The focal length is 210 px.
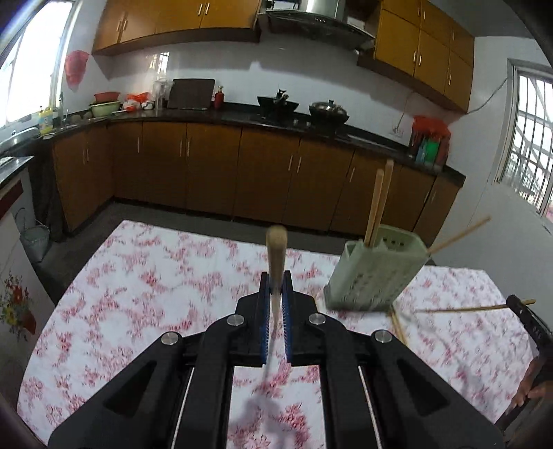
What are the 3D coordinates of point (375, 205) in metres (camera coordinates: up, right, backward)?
(0.019, 0.104, -0.205)

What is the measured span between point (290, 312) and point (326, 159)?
140.2 cm

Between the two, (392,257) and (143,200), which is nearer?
(392,257)

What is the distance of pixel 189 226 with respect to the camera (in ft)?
4.850

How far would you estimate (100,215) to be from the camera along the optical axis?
1.333m

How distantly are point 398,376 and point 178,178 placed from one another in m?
1.620

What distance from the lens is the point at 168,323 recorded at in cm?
25.0

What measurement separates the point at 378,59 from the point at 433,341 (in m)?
1.748

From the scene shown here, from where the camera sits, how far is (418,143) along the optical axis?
162.5 cm

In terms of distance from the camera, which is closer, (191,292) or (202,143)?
(191,292)

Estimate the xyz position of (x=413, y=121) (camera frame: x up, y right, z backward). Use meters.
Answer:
(1.044, 1.388, -1.640)

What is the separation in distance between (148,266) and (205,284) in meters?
0.115

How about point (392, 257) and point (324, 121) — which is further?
point (324, 121)

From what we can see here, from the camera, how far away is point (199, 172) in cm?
140.8

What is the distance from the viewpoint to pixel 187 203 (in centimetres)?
153.8

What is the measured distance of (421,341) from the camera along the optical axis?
28.1cm

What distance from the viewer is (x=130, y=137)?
48.60 inches

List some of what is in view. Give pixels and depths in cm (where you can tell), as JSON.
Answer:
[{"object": "green perforated utensil holder", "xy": [375, 273], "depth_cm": 28.2}, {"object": "wooden chopstick", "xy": [277, 249]}, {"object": "floral tablecloth", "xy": [156, 294], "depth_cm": 28.6}]
